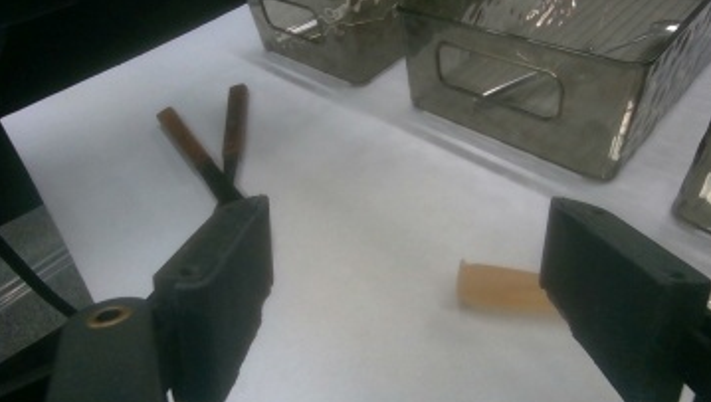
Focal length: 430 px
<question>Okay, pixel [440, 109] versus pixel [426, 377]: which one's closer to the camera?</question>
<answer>Pixel [426, 377]</answer>
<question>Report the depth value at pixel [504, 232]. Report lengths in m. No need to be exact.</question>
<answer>Approximately 0.23 m</answer>
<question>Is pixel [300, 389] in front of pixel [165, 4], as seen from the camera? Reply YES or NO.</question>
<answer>YES</answer>
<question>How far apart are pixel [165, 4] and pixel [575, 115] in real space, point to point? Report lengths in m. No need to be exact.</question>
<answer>Approximately 1.16 m</answer>
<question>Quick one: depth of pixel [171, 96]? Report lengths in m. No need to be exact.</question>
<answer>Approximately 0.41 m</answer>
